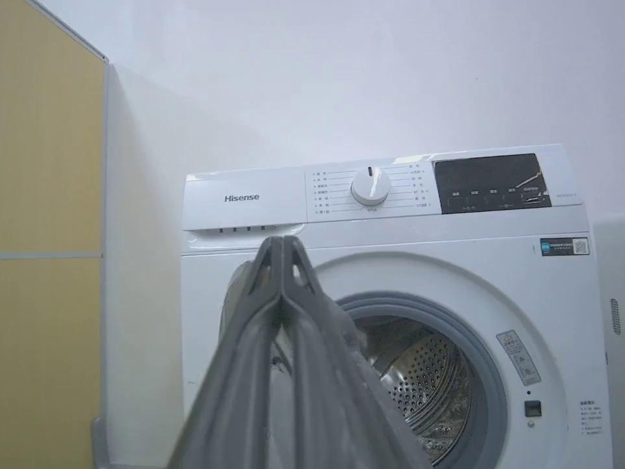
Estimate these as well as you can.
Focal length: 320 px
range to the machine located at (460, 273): 466 mm.
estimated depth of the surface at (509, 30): 976 mm.
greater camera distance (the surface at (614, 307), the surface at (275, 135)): The surface at (275, 135).
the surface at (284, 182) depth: 498 mm.
